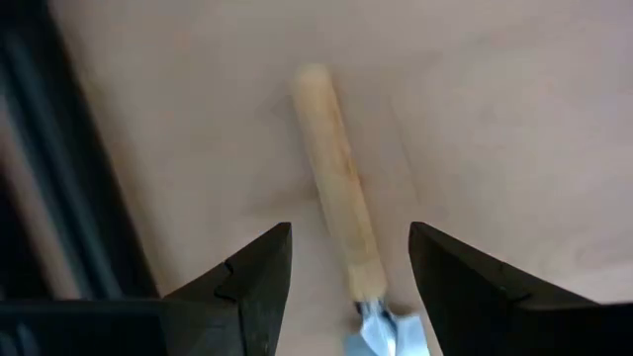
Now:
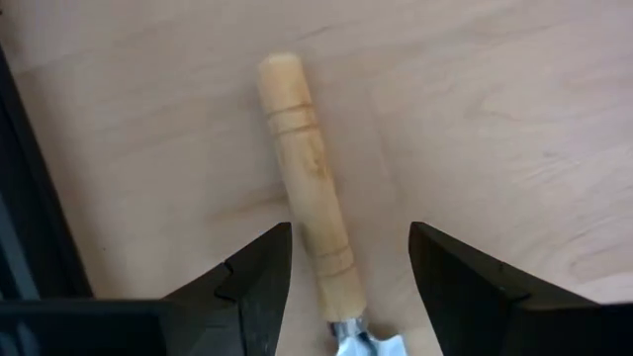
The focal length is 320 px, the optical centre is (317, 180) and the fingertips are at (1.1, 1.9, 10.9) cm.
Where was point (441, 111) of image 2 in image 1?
[457, 117]
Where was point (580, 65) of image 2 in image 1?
[585, 75]
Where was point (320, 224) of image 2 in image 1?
[347, 219]
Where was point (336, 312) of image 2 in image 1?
[362, 293]
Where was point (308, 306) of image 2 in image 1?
[337, 287]
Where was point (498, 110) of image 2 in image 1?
[509, 116]
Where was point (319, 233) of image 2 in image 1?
[346, 227]
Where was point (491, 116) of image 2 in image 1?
[502, 122]
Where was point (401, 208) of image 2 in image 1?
[419, 203]
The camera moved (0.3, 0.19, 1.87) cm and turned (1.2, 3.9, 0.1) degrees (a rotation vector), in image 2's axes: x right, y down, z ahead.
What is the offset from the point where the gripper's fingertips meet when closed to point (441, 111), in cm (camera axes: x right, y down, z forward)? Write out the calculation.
Match in image 1: (457, 117)
Lens distortion: small
With the camera's turn undone = (457, 117) rotated by (-1.2, -3.9, -0.1) degrees = (431, 125)
Shift in y = 125 - 111 = 14 px
Pixels from centre = 125 - 180 = -55 px
Depth = (focal length * move down - pixels from centre * move ahead) / shift = (320 * 0.19 - (-55) * 1.87) / 14 = (60.8 - (-102.85)) / 14 = 163.65 / 14 = 11.7 cm
Right of the camera = (x - centre x) * depth / focal length = (441 - 317) * 11.7 / 320 = 4.5 cm
Down from the camera = (y - centre y) * depth / focal length = (111 - 180) * 11.7 / 320 = -2.5 cm
From the fingertips = (right, down, depth) - fingertips = (4.5, -2.5, 11.7) - (1.1, 1.9, 10.9) = (3.4, -4.4, 0.8) cm
Between the fingers? no
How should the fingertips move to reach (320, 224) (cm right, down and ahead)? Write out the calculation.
Match in image 1: (347, 219)
Lens distortion: small
With the camera's turn undone = (347, 219) rotated by (-1.2, -3.9, -0.1) degrees = (325, 226)
Shift in x = 325 - 320 = 5 px, too small to triangulate
Depth ~ 11.4 cm
Right of the camera = (x - centre x) * depth / focal length = (320 - 317) * 11.4 / 320 = 0.1 cm
Down from the camera = (y - centre y) * depth / focal length = (224 - 180) * 11.4 / 320 = 1.6 cm
From the fingertips = (right, down, depth) - fingertips = (0.1, 1.6, 11.4) - (1.1, 1.9, 10.9) = (-1.0, -0.3, 0.5) cm
Between the fingers? maybe
